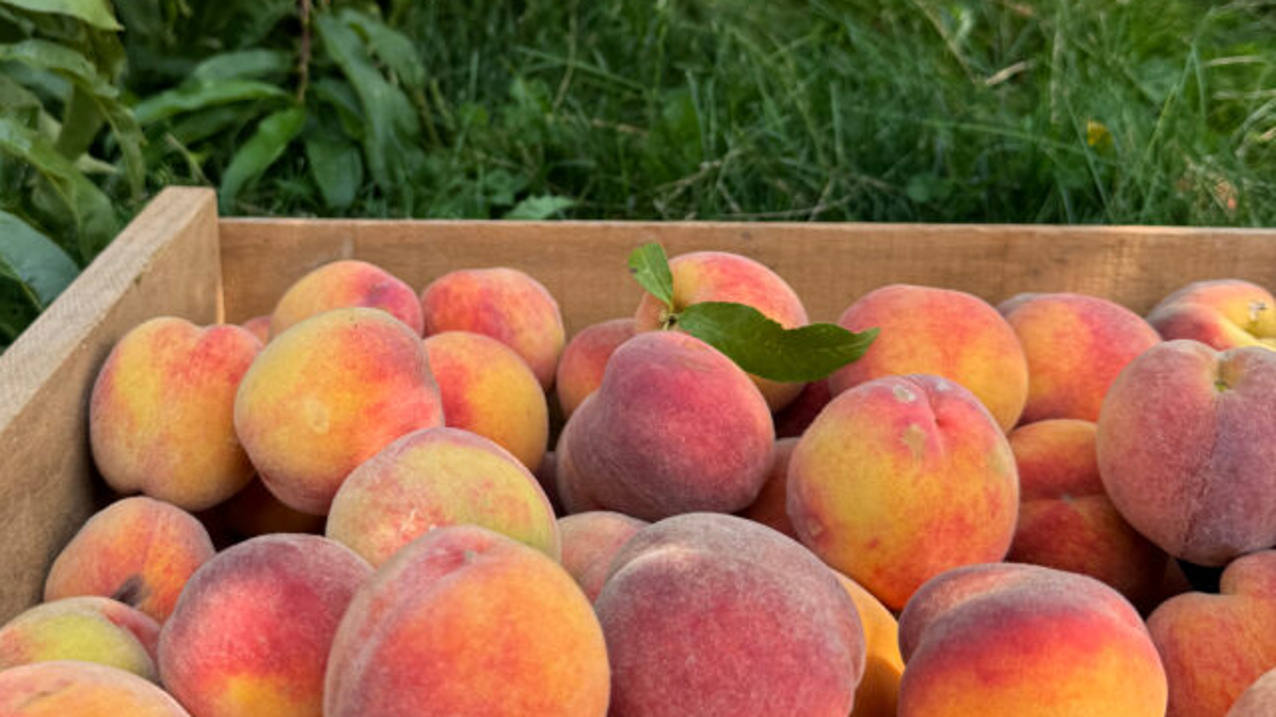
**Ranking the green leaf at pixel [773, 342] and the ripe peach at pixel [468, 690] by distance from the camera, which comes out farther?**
the green leaf

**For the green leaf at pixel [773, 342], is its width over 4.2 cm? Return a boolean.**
false

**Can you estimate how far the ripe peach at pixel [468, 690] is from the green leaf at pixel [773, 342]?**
around 21.5 cm

